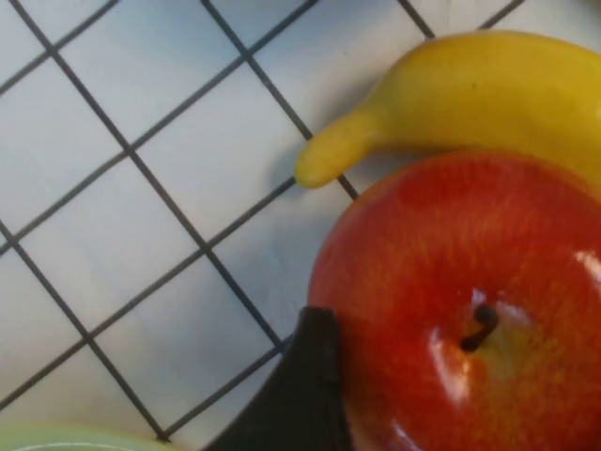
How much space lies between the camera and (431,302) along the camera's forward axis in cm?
9.3

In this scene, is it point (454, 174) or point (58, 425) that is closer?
point (454, 174)

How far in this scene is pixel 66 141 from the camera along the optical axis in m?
0.182

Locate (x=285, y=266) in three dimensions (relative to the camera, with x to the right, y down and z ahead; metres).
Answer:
(-0.004, 0.010, 0.177)

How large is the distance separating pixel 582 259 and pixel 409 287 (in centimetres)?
2.6

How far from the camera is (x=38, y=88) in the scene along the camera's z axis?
0.597ft

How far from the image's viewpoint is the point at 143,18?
0.588 ft

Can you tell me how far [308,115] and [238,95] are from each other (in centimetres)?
2.3

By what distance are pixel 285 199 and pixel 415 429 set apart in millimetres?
97

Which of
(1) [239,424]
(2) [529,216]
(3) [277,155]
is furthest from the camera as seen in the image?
(3) [277,155]

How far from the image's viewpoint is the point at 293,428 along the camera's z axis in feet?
0.219

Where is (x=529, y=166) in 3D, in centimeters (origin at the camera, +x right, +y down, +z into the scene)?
(4.0, -1.1, 9.8)

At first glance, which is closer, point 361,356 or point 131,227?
point 361,356

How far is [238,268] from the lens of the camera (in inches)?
7.01

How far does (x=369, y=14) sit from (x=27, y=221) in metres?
0.125

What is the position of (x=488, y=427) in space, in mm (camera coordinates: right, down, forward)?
(30, 30, 89)

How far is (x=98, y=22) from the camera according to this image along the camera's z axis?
18.1cm

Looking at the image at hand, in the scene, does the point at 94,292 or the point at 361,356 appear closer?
the point at 361,356

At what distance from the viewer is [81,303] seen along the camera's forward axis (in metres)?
0.182

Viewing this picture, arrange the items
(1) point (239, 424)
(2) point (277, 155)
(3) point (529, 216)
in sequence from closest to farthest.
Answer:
(1) point (239, 424), (3) point (529, 216), (2) point (277, 155)

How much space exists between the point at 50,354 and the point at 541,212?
155mm

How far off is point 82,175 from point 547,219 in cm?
14.2

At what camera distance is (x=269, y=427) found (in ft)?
0.220
